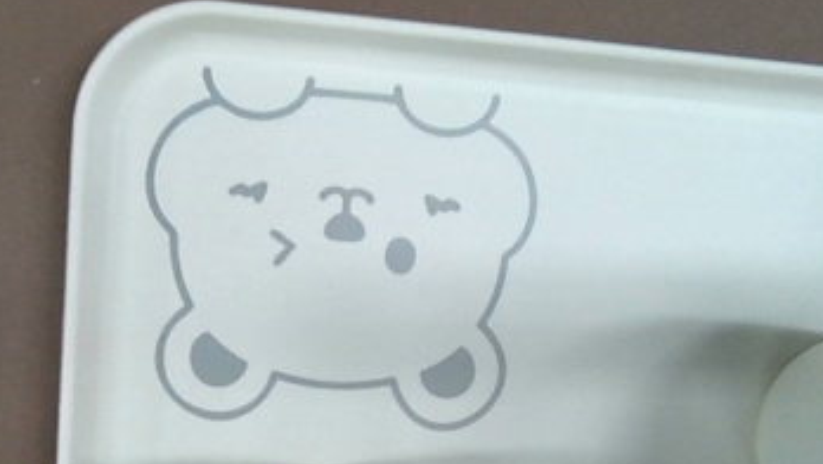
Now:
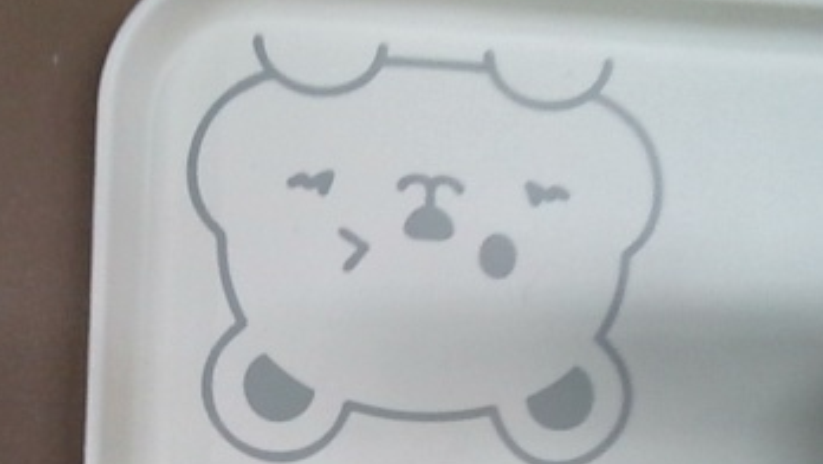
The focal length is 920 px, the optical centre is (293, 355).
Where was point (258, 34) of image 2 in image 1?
[207, 67]
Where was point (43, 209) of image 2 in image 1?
[25, 207]
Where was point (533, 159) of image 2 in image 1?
[431, 177]
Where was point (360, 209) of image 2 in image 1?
[288, 214]
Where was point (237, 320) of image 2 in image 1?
[185, 303]
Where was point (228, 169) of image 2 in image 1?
[180, 178]
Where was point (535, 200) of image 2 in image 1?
[432, 210]
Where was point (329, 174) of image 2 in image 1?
[264, 184]
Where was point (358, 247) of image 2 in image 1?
[286, 246]
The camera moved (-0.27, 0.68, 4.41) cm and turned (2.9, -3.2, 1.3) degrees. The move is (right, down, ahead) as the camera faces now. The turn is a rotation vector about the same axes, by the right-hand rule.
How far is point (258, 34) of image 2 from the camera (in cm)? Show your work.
Same point in image 1: (207, 67)
Lens distortion: small
With the camera's turn undone = (207, 67) rotated by (-2.9, 3.2, -1.3) degrees = (254, 120)
Shift in y = 120 - 34 = 86 px
Pixels from centre = 120 - 355 = -235 px
Depth = (focal length · move down - pixels from centre · move ahead) / shift = (920 · 0.68 - (-235) · 4.41) / 86 = (625.6 - (-1036.35)) / 86 = 1661.95 / 86 = 19.3 cm
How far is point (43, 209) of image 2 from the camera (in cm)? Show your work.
Same point in image 1: (25, 207)
Lens distortion: small
With the camera's turn undone = (25, 207) rotated by (-2.9, 3.2, -1.3) degrees = (79, 262)
Shift in y = 262 - 209 = 53 px
Pixels from centre = 262 - 355 = -93 px
Depth = (focal length · move down - pixels from centre · move ahead) / shift = (920 · 0.68 - (-93) · 4.41) / 53 = (625.6 - (-410.13)) / 53 = 1035.73 / 53 = 19.5 cm
